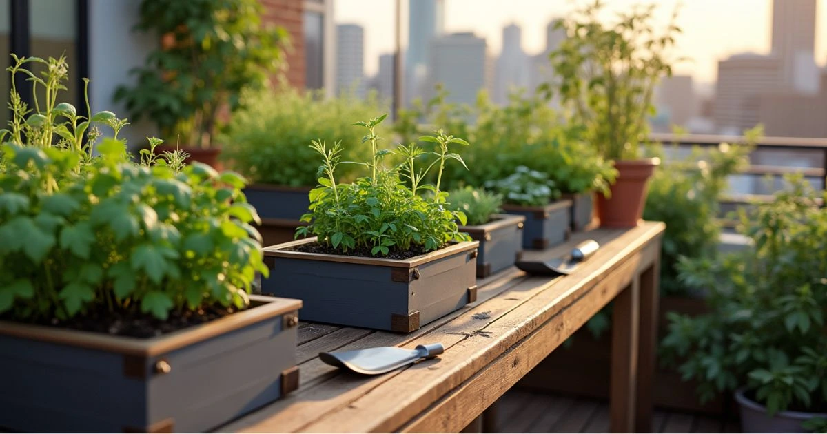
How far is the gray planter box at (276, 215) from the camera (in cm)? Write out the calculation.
Endpoints: (243, 191), (309, 191)
Actual size ≈ 23.5 cm
Size in pixels = 309 − 243 = 66 px
Focal length ≈ 840 px
Distance from the camera = focal length × actual size ÷ size in pixels = 840 × 23.5 ÷ 66 = 299.1 cm
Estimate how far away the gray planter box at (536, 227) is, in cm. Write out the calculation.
Endpoints: (502, 208), (571, 208)
Actual size ≈ 24.1 cm
Size in pixels = 571 − 502 = 69 px
Distance from the camera = focal length × actual size ÷ size in pixels = 840 × 24.1 ÷ 69 = 293.4 cm
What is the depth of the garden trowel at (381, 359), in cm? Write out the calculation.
Endpoints: (321, 361), (445, 348)
Actual size ≈ 21.9 cm
Size in pixels = √((445 − 321)² + (361 − 348)²) = 125 px
Distance from the camera = focal length × actual size ÷ size in pixels = 840 × 21.9 ÷ 125 = 147.2 cm
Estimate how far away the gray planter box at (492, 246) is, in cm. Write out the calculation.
Endpoints: (471, 236), (524, 218)
Actual size ≈ 16.7 cm
Size in pixels = √((524 − 471)² + (236 − 218)²) = 56 px
Distance from the camera = focal length × actual size ÷ size in pixels = 840 × 16.7 ÷ 56 = 250.5 cm
